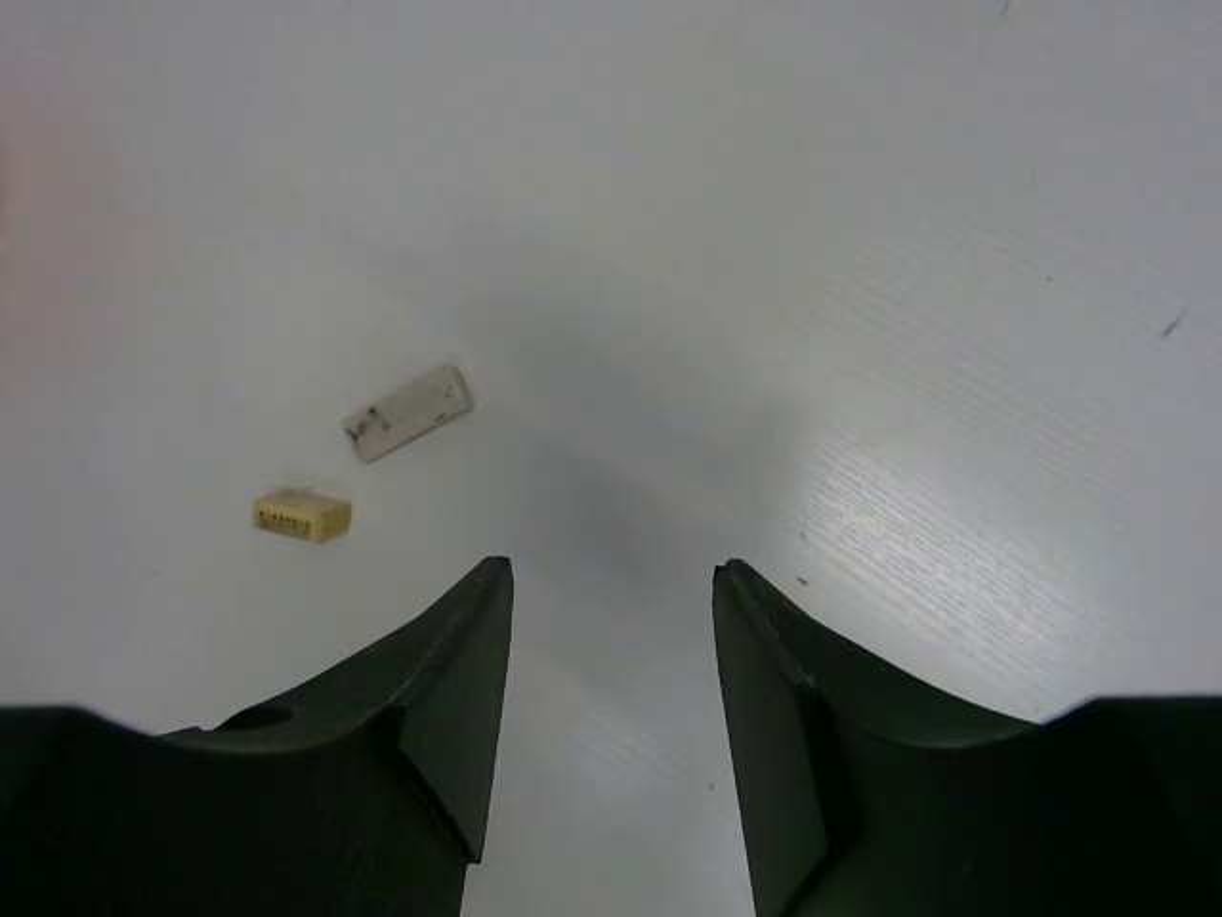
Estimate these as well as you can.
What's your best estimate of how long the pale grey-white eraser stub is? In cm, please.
5.5 cm
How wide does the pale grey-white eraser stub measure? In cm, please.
2.1 cm
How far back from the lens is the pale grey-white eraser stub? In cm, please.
30.9 cm
